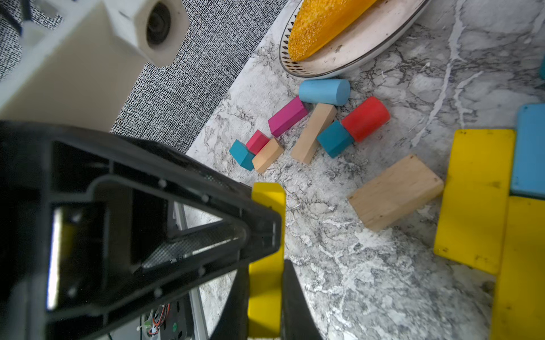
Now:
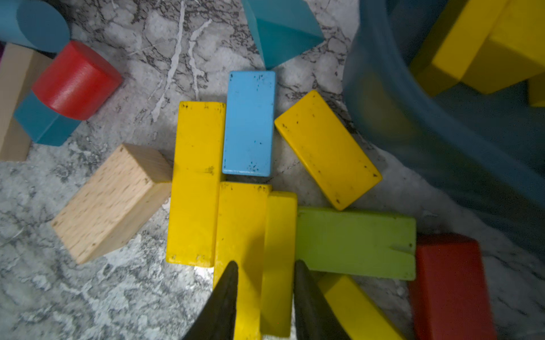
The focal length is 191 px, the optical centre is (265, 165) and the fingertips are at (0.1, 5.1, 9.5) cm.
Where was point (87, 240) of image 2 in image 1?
[376, 212]
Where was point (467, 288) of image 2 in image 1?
out of view
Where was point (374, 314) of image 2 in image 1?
out of view
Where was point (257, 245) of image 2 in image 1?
out of view
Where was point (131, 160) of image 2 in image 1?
[421, 164]
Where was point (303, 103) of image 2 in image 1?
out of view
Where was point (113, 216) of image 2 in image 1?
[400, 200]
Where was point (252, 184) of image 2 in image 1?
out of view
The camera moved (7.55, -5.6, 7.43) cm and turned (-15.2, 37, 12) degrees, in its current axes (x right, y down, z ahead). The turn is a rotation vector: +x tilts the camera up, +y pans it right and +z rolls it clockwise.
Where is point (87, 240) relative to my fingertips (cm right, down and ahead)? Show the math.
In image 1: (376, 212)
Lens distortion: small
With the camera's turn undone = (376, 212) rotated by (15.2, -37, -12) degrees = (243, 148)
Parallax in x = 243 − 87 = 156 px
Pixels from centre = 243 − 265 = -22 px
Depth = (focal length × move right − pixels from centre × move ahead) / parallax = (191 × 7.55 − (-22) × 7.43) / 156 = (1442.05 − (-163.46)) / 156 = 1605.51 / 156 = 10.3 cm
Right of the camera ≈ -9.6 cm
Down from the camera ≈ 3.8 cm
Offset = (right, down, depth) − fingertips = (-9.6, 3.8, 10.3) − (0.1, 5.1, 9.5) = (-9.7, -1.3, 0.8) cm
Would closing now pinch that exact spot? no
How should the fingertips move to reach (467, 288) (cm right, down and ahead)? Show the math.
In image 1: out of view, so can't triangulate
Estimated depth ≈ 9.3 cm
Right of the camera ≈ 9.9 cm
Down from the camera ≈ 5.6 cm
Offset = (right, down, depth) − fingertips = (9.9, 5.6, 9.3) − (0.1, 5.1, 9.5) = (9.8, 0.5, -0.2) cm
Would closing now pinch that exact spot? no
